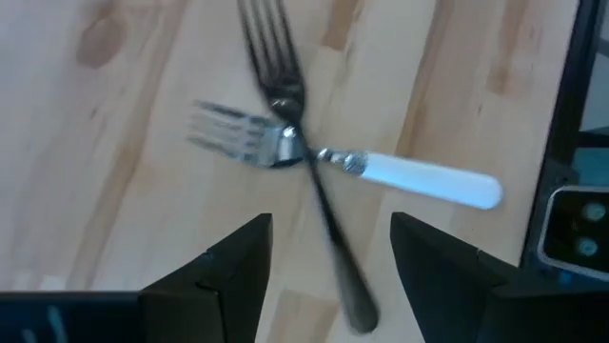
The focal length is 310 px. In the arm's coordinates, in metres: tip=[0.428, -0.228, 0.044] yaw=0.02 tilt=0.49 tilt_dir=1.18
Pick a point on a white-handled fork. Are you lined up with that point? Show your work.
White-handled fork: pixel (418, 178)
Spot straight below the gripper: (305, 220)
Error right in the picture ≈ 0.063 m
Error up in the picture ≈ 0.023 m
Picture right, in the arm's axes = (cos(yaw), sin(yaw)) = (cos(0.02), sin(0.02)) = (1.000, 0.020)
Picture up, in the arm's axes = (-sin(yaw), cos(yaw)) = (-0.020, 1.000)
Move = error right · picture right + error up · picture up = 0.063 · (1.000, 0.020) + 0.023 · (-0.020, 1.000) = (0.063, 0.024) m
New position = tip + move = (0.428, -0.228) + (0.063, 0.024) = (0.491, -0.204) m
Length of the move = √(0.063² + 0.024²) = 0.067 m
Lined up (within 0.02 m)? 0.067 ≥ 0.02, so no
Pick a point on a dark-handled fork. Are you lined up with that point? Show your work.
Dark-handled fork: pixel (319, 191)
Spot straight below the gripper: (305, 220)
Error right in the picture ≈ 0.007 m
Error up in the picture ≈ 0.016 m
Picture right, in the arm's axes = (cos(yaw), sin(yaw)) = (cos(0.02), sin(0.02)) = (1.000, 0.020)
Picture up, in the arm's axes = (-sin(yaw), cos(yaw)) = (-0.020, 1.000)
Move = error right · picture right + error up · picture up = 0.007 · (1.000, 0.020) + 0.016 · (-0.020, 1.000) = (0.007, 0.016) m
New position = tip + move = (0.428, -0.228) + (0.007, 0.016) = (0.435, -0.212) m
Length of the move = √(0.007² + 0.016²) = 0.017 m
Lined up (within 0.02 m)? 0.017 < 0.02, so yes
